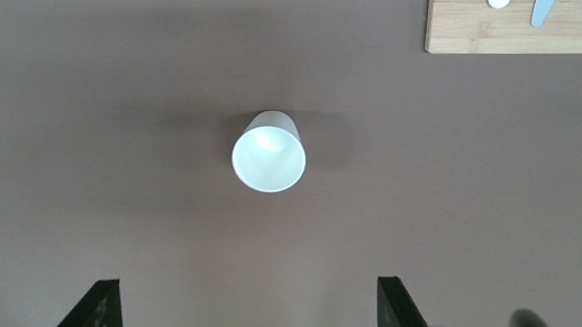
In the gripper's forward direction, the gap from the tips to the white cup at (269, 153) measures 35.7 cm.
